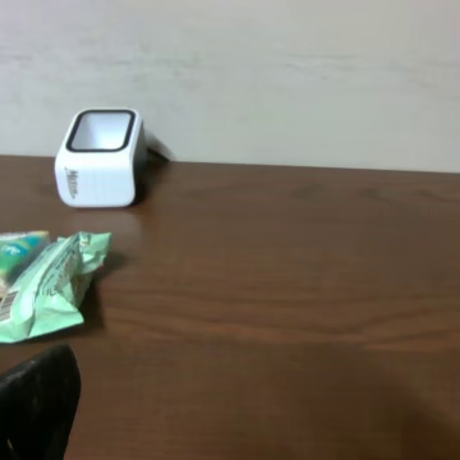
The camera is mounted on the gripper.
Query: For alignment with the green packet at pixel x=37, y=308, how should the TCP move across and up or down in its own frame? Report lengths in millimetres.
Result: 178 mm left and 105 mm down
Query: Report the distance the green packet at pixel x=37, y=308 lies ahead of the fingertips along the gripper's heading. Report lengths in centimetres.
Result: 17.3 cm
